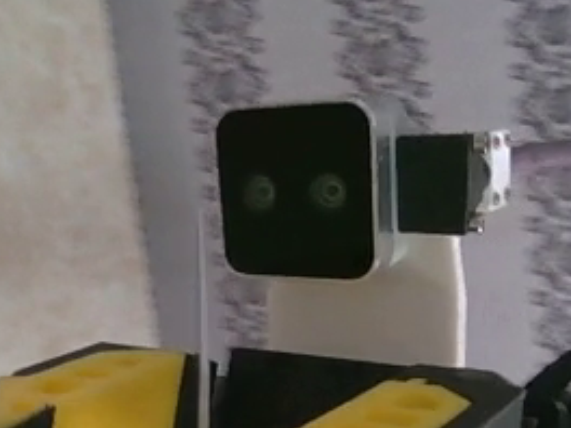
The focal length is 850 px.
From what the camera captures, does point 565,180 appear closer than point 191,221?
Yes

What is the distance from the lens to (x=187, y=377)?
0.604ft

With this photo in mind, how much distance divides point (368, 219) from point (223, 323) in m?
0.586

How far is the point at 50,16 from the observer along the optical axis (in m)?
0.608

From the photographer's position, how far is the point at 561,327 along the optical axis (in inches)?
27.57

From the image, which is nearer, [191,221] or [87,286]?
[87,286]

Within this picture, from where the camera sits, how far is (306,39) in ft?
2.408

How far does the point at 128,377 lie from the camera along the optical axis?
170 millimetres

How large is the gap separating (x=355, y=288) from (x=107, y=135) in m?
0.497

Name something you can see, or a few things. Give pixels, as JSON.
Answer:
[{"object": "card", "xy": [202, 329]}]

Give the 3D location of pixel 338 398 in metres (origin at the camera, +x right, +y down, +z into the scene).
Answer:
(0.012, 0.041, 0.189)

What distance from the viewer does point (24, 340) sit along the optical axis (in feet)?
1.707

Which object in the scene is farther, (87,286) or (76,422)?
(87,286)

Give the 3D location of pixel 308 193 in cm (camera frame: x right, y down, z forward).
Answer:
(0.5, -0.4, 20.2)

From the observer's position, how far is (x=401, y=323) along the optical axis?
20.6cm

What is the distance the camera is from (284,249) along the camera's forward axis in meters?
0.206

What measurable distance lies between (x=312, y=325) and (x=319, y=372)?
0.022 meters

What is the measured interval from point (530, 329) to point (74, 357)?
1.900 ft
